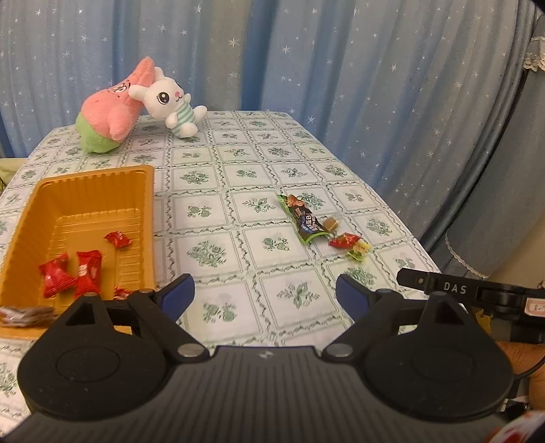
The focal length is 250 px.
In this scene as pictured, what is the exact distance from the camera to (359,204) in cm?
48.2

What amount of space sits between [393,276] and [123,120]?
1.861 ft

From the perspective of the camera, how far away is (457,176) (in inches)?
38.32

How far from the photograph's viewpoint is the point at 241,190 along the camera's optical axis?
1.484 feet

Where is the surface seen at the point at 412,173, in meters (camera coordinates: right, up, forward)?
(0.738, 0.210, 1.115)

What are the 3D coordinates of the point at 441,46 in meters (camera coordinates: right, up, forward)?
(0.714, 0.685, 0.664)

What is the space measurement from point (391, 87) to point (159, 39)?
0.822 m

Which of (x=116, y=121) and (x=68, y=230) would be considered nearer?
(x=68, y=230)

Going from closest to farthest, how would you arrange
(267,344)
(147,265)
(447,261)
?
1. (147,265)
2. (267,344)
3. (447,261)

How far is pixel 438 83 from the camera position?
0.796m

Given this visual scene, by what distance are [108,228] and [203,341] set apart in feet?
0.752

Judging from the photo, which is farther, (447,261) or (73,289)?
(447,261)

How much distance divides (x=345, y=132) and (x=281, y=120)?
32.2 cm

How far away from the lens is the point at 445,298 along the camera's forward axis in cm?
7.6

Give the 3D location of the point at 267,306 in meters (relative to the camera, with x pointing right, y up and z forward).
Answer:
(0.002, -0.111, 0.295)

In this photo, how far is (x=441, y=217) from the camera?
44.47 inches

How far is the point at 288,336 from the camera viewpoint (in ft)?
0.879

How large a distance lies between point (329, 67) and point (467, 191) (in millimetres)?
900

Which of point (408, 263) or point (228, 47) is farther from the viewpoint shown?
point (228, 47)

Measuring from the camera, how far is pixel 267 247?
365mm

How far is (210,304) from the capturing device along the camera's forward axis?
0.285m

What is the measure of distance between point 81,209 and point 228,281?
0.905ft

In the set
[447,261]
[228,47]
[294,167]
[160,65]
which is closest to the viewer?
[294,167]
